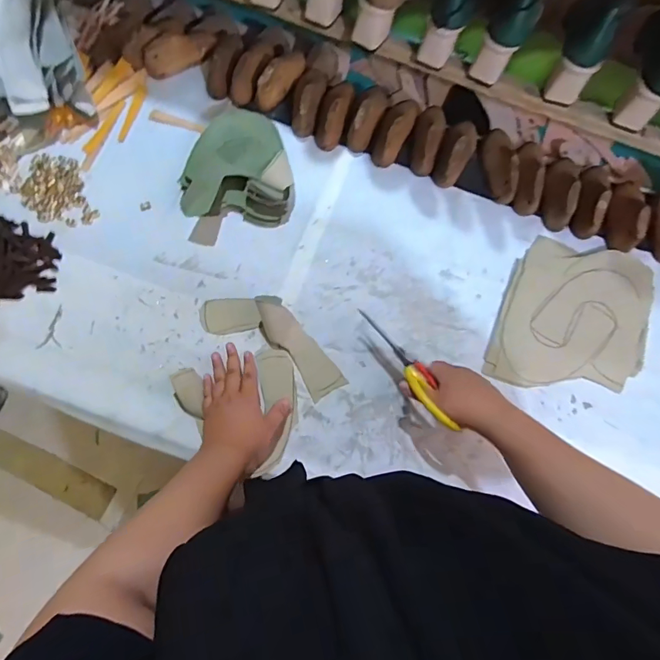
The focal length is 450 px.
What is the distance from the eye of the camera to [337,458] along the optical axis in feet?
2.066

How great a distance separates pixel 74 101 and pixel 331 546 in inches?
32.04

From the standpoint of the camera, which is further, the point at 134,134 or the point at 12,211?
the point at 134,134

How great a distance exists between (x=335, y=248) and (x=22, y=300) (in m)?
0.495

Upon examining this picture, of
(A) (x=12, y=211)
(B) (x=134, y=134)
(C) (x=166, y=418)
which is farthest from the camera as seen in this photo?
(B) (x=134, y=134)

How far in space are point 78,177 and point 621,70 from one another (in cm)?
93.9

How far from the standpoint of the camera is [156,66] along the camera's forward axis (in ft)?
2.556

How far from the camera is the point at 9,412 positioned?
4.274ft

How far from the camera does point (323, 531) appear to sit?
36.7 cm

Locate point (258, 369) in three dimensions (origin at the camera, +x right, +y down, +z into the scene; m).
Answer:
(-0.108, 0.060, 0.655)

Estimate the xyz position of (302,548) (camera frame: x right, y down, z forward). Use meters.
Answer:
(-0.023, 0.182, 0.363)

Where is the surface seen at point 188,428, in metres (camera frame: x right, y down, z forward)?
(-0.204, 0.142, 0.620)

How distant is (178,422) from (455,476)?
1.315 ft

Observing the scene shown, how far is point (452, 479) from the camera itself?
635mm

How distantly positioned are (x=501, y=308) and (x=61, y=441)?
4.270 feet

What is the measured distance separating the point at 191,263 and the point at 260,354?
7.37 inches

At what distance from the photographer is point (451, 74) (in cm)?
73.7

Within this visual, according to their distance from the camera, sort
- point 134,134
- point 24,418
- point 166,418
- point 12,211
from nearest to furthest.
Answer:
point 166,418
point 12,211
point 134,134
point 24,418

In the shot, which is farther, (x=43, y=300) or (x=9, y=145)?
(x=9, y=145)

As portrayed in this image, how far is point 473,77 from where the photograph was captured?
72.8cm

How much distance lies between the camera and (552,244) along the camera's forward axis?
2.514ft

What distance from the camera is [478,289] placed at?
734mm

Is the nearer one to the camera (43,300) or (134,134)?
(43,300)
